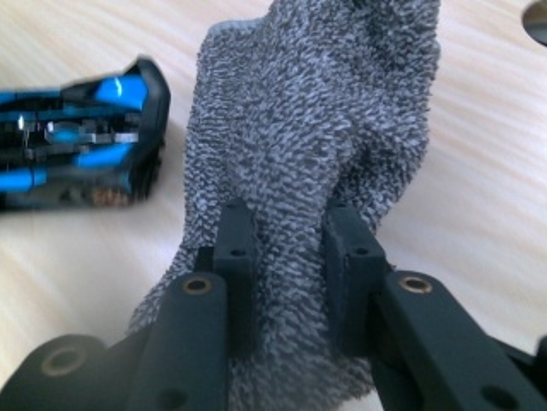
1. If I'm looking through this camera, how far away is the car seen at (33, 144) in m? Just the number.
0.161
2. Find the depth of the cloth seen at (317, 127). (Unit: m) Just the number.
0.093
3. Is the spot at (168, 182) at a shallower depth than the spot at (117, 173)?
No.
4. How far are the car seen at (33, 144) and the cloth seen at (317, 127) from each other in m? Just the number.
0.138
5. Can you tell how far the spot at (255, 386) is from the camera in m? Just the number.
0.082
